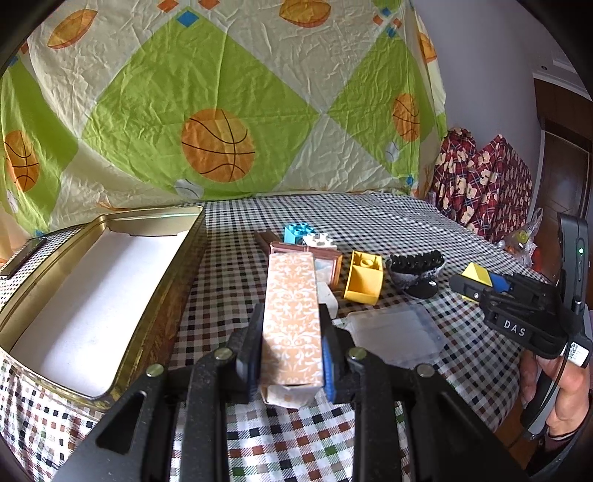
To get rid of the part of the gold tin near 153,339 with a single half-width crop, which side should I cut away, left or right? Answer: left
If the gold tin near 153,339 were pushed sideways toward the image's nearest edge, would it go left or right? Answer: left
